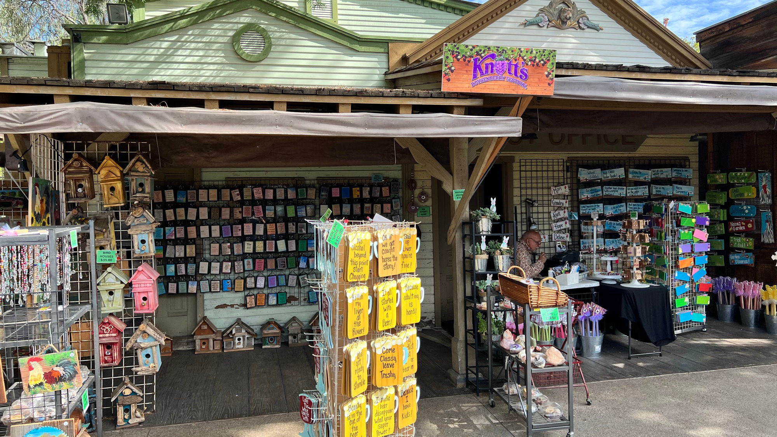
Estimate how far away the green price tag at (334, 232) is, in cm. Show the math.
Endpoints: (341, 221), (331, 245)
Actual size ≈ 18.2 cm
Size in pixels = √((341 − 331)² + (245 − 221)²) = 26 px
Focal length ≈ 500 px
Depth = focal length × actual size / size in pixels = 500 × 18.2 / 26 = 350.0 cm
